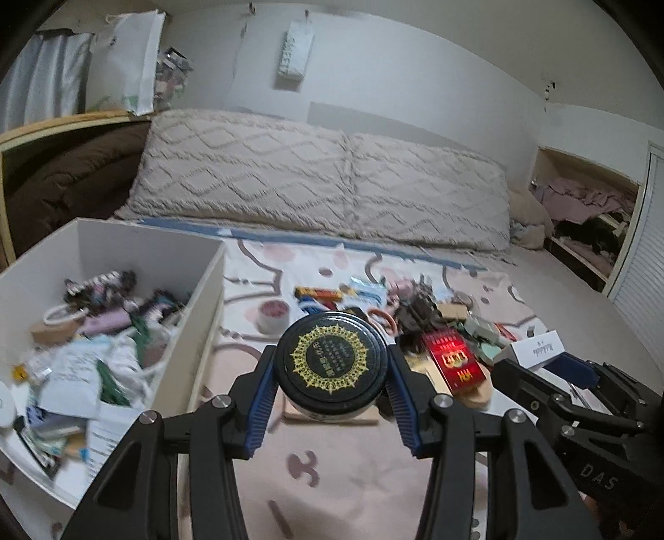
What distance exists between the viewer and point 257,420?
0.072 metres

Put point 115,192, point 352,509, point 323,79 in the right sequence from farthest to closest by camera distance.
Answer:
point 323,79, point 115,192, point 352,509

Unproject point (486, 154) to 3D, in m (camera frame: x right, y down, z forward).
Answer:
(0.880, -0.673, 1.184)

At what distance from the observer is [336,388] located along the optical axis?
9.1 cm

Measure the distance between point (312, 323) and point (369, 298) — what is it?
295 mm

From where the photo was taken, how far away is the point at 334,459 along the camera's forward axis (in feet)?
0.635

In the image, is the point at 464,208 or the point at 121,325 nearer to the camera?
the point at 121,325

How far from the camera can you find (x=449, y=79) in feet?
3.183

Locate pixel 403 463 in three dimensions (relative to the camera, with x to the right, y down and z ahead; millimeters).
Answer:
(71, 186, 195)

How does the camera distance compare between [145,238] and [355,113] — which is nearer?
[145,238]

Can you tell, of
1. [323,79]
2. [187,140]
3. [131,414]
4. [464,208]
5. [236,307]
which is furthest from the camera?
[323,79]

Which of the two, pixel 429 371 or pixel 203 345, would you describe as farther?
pixel 429 371

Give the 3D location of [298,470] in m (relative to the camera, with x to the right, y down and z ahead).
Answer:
(-0.029, 0.176, 0.177)

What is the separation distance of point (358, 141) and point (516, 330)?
0.742m

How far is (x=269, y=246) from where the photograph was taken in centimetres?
50.6

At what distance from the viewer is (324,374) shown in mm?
95

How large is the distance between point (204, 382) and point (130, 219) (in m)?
0.561

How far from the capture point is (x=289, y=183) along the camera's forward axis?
26.84 inches

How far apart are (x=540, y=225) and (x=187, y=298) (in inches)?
59.52

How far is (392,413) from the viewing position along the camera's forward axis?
0.802ft

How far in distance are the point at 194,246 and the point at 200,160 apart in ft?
1.497

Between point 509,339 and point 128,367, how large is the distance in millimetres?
538

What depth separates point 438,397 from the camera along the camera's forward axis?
0.073m
